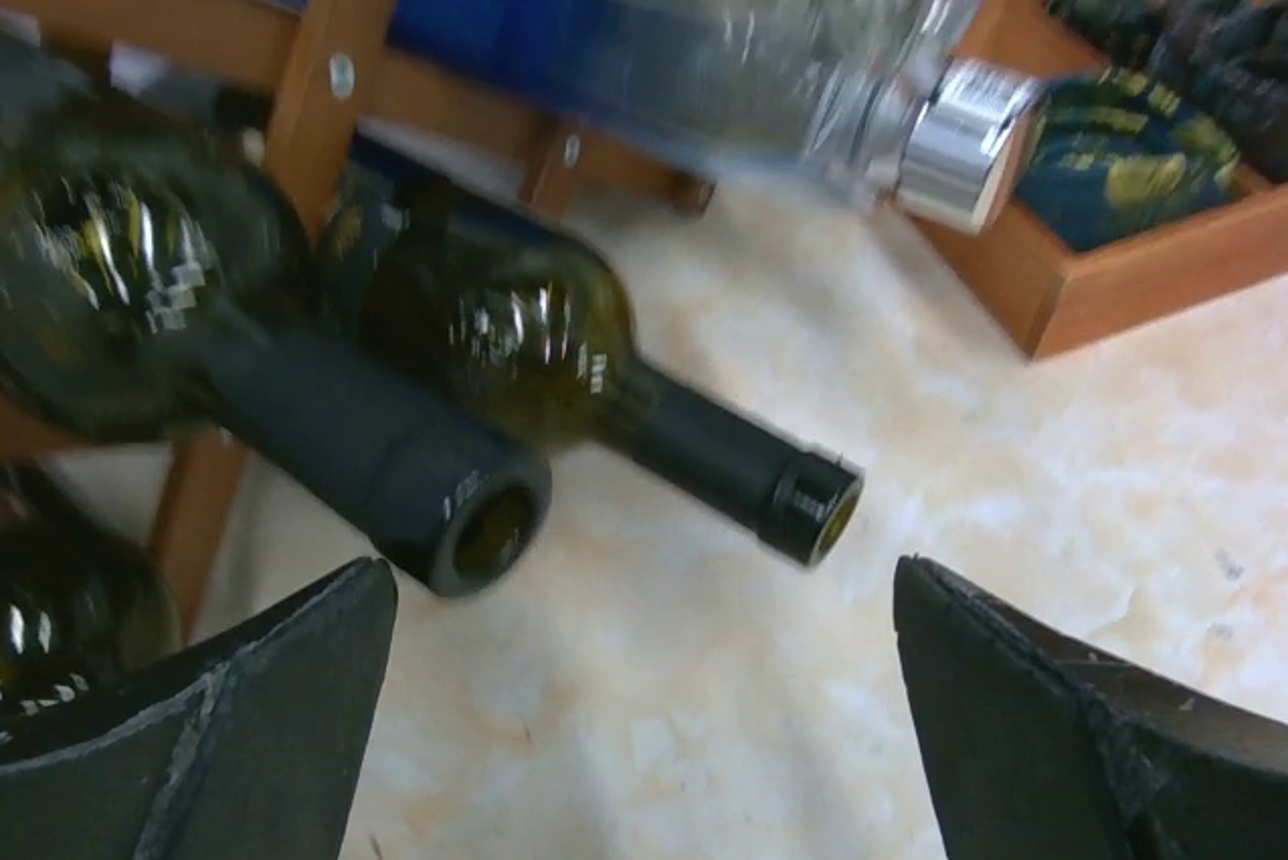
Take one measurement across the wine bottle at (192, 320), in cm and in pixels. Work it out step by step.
Real size ≈ 6.4 cm
Endpoints: (133, 440), (264, 175)
Size in pixels = √((264 − 133)² + (440 − 175)²) = 296 px
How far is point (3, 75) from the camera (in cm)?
19.2
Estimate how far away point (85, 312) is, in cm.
16.8
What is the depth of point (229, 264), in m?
0.175
